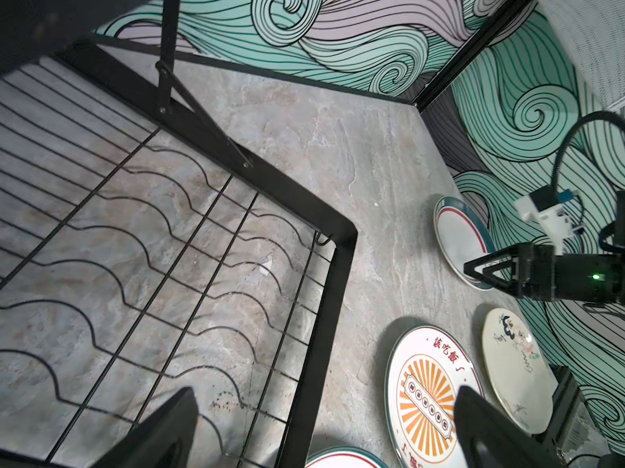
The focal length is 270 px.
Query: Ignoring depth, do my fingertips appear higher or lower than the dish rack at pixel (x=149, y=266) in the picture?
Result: lower
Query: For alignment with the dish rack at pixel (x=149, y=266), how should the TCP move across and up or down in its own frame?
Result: left: 16.5 centimeters, then down: 4.4 centimeters
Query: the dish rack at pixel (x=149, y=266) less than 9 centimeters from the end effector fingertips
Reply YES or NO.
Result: NO
